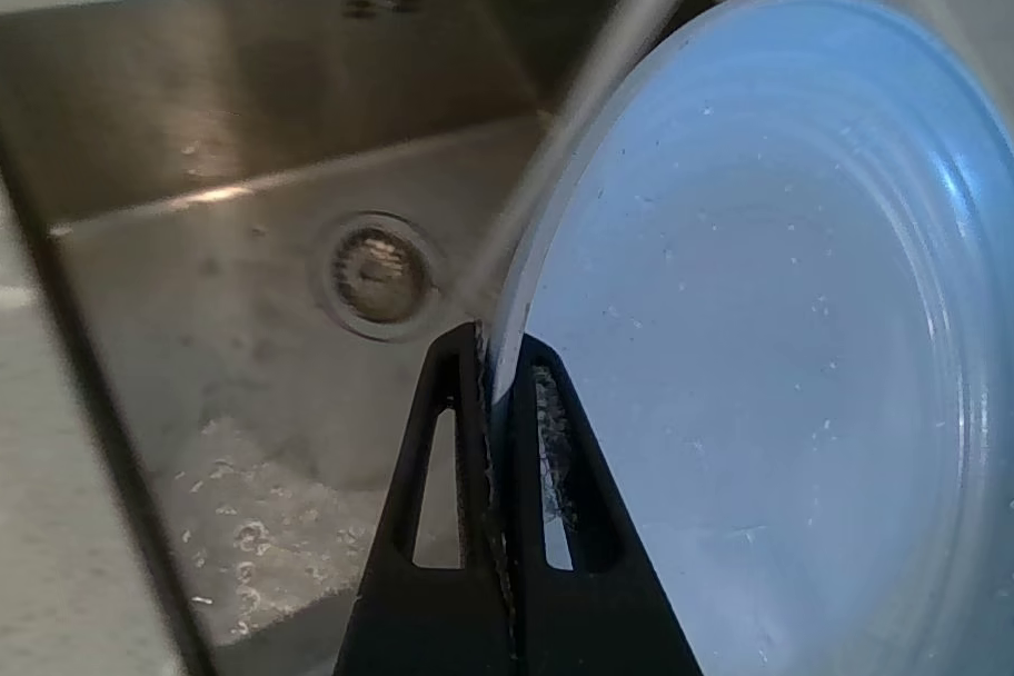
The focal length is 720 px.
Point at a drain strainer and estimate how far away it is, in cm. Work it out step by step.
Location: (379, 260)
Endpoints: (318, 276), (436, 276)
Size in the image = 436 - 318 = 118 px
Physical size ≈ 9.9 cm
Depth = focal length × physical size / size in the image = 720 × 9.9 / 118 = 60.4 cm
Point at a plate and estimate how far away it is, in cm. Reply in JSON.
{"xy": [784, 286], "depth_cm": 18.2}
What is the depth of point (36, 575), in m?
0.28
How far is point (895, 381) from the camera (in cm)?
19.8
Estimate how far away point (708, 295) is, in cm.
17.2
